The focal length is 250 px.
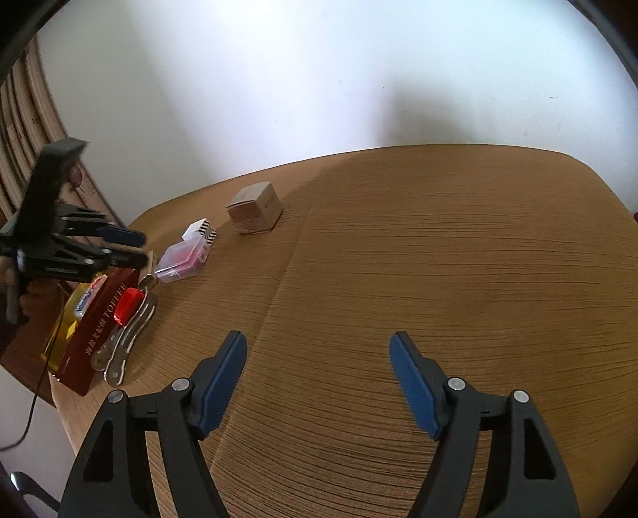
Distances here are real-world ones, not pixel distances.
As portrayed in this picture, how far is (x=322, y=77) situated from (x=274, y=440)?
454 mm

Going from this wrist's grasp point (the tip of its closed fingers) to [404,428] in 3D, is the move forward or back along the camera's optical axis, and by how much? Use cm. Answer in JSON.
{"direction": "back", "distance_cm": 3.2}

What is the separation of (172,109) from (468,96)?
60.0 centimetres

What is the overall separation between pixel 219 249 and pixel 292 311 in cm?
15.6

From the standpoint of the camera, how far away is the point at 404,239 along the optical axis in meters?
0.191

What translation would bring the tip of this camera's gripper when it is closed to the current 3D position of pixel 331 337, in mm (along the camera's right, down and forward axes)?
(8, 6, 22)

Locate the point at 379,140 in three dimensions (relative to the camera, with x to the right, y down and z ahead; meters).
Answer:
(0.106, -0.220, 0.366)

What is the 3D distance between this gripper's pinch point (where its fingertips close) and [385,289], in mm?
62

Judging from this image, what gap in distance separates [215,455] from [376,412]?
101mm

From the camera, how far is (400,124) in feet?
1.091

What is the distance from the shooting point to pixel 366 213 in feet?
0.769

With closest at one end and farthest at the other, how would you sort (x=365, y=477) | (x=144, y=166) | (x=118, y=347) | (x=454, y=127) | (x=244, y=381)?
(x=365, y=477) → (x=244, y=381) → (x=118, y=347) → (x=454, y=127) → (x=144, y=166)

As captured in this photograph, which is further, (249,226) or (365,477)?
(249,226)

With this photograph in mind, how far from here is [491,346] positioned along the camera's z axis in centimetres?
10.8

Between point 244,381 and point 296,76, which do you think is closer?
point 244,381

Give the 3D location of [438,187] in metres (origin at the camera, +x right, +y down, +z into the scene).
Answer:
(0.131, -0.089, 0.231)

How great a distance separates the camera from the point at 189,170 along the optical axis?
0.539 m

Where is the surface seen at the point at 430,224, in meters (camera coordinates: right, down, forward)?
(0.098, -0.039, 0.194)

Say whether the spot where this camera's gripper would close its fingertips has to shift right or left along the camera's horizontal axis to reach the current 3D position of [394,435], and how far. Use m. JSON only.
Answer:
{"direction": "right", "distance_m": 0.037}

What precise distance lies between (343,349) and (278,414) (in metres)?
0.055

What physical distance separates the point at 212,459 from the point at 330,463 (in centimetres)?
7.5

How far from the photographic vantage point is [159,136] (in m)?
0.470

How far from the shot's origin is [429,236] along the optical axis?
0.185 meters

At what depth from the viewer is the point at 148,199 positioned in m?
0.677

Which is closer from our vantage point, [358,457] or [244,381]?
[358,457]

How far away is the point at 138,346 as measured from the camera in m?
0.207

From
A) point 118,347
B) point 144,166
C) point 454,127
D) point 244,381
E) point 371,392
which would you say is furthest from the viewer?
point 144,166
